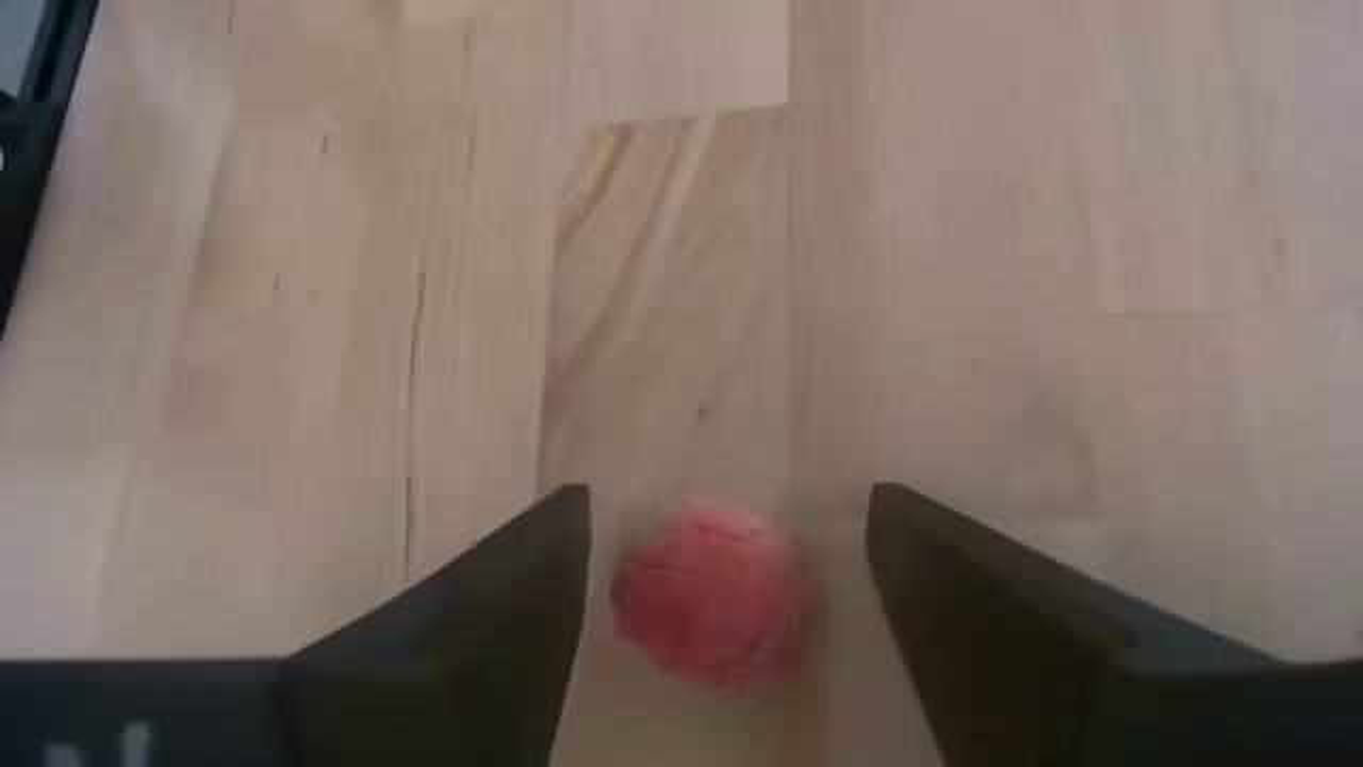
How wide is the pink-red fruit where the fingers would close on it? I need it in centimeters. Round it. 3
